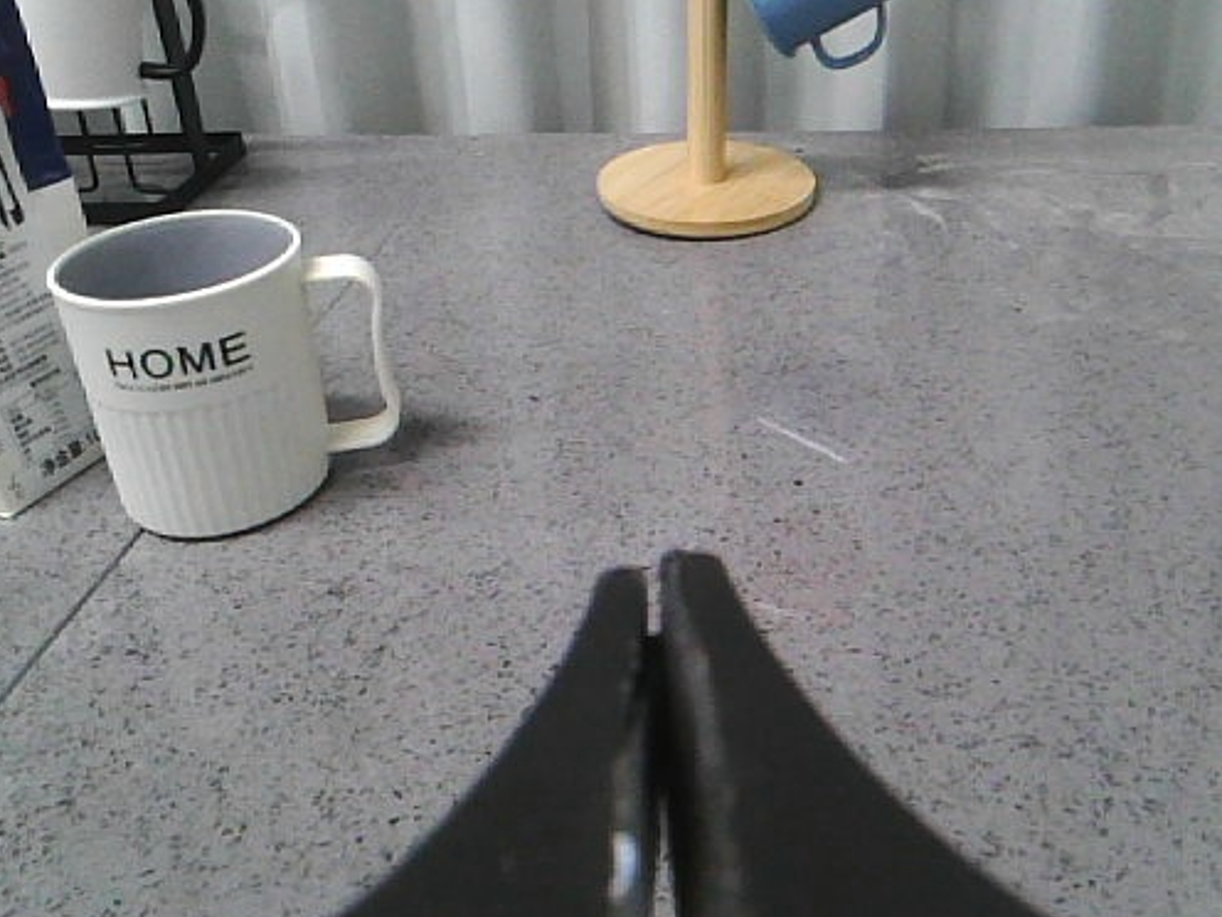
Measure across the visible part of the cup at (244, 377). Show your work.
Physical size ≈ 11.8 cm
Edges: (189, 213), (290, 511)
Size in the image = √((290 − 189)² + (511 − 213)²) = 315 px
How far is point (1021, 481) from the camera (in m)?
0.441
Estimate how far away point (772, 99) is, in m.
0.828
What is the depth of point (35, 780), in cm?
33.8
